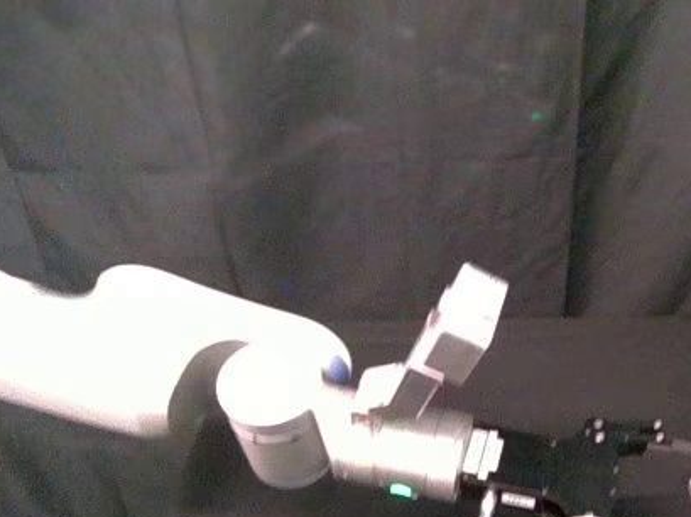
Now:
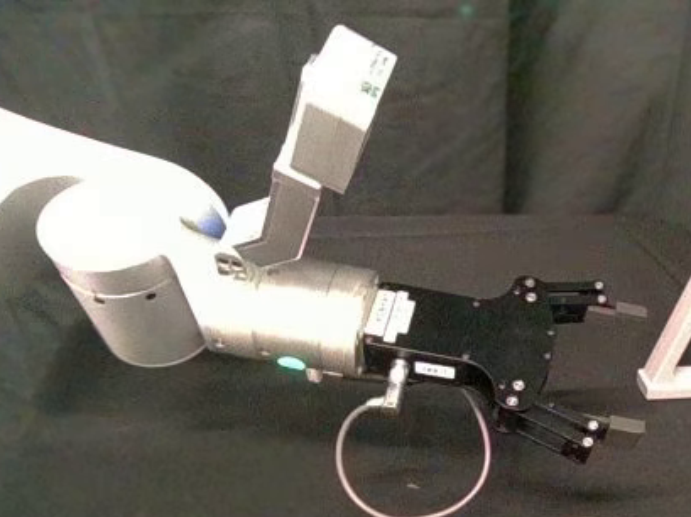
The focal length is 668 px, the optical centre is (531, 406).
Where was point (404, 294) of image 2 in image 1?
[494, 434]
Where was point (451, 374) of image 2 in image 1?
[532, 504]
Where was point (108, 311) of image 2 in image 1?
[261, 451]
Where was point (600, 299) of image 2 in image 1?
[658, 437]
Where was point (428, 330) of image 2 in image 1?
[513, 466]
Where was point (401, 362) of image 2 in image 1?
[491, 493]
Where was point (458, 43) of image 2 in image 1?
[533, 177]
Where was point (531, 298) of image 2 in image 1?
[599, 438]
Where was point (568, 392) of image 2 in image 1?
[625, 501]
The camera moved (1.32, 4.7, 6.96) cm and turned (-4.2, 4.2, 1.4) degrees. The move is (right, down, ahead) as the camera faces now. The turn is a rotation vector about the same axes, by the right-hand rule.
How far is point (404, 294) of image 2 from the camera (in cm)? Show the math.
In image 1: (494, 434)
Lens distortion: small
Corrected for the turn = (494, 434) rotated by (4.2, -4.2, -1.4) degrees = (445, 387)
Disparity in y = 387 - 294 = 93 px
Pixels from centre = 387 - 406 = -19 px
Depth = (focal length × move down - pixels from centre × move ahead) / disparity = (668 × 4.7 - (-19) × 6.96) / 93 = (3139.6 - (-132.24)) / 93 = 3271.84 / 93 = 35.2 cm
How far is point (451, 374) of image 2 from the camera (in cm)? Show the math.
In image 1: (532, 504)
Lens distortion: small
Corrected for the turn = (532, 504) rotated by (4.2, -4.2, -1.4) degrees = (485, 455)
Disparity in y = 455 - 374 = 81 px
Pixels from centre = 455 - 406 = 49 px
Depth = (focal length × move down - pixels from centre × move ahead) / disparity = (668 × 4.7 - 49 × 6.96) / 81 = (3139.6 - 341.04) / 81 = 2798.56 / 81 = 34.6 cm
